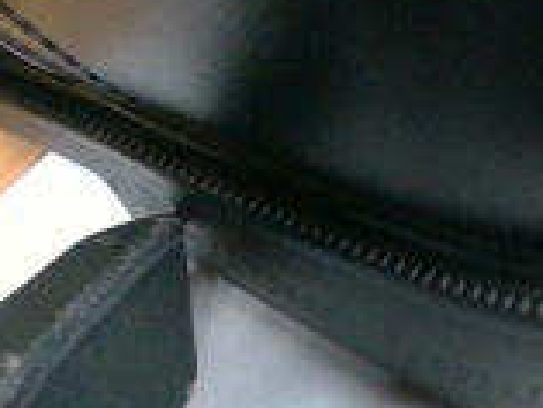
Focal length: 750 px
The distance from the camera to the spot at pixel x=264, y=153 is 83 millimetres.
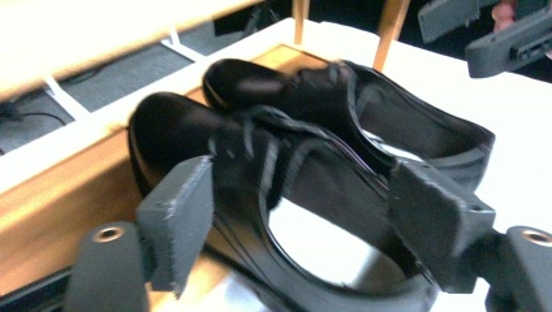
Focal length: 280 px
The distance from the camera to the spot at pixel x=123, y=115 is 339 millimetres.
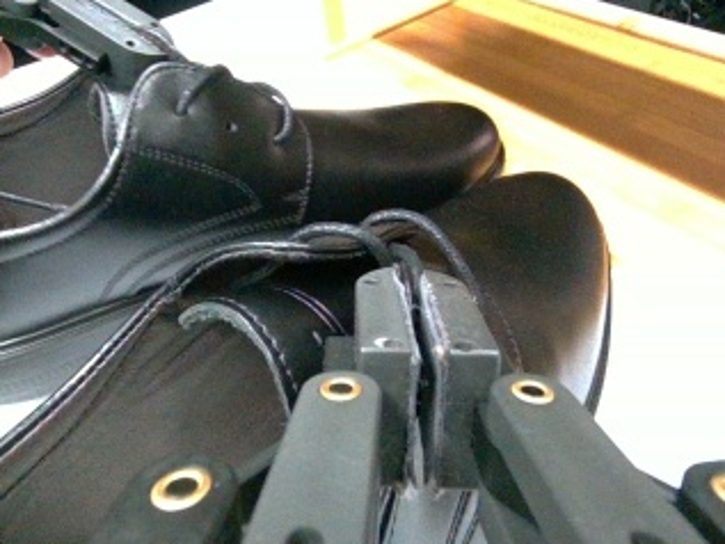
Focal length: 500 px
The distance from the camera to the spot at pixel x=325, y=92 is 379 millimetres.
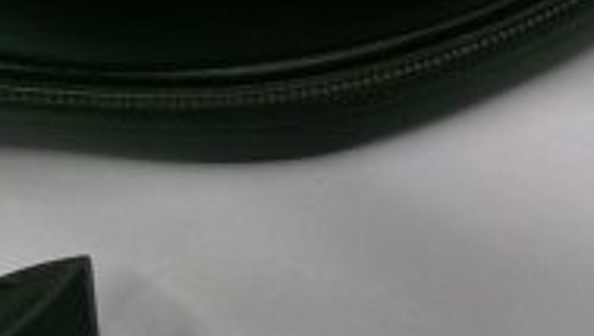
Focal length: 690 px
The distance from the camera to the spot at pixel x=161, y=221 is 150 millimetres.
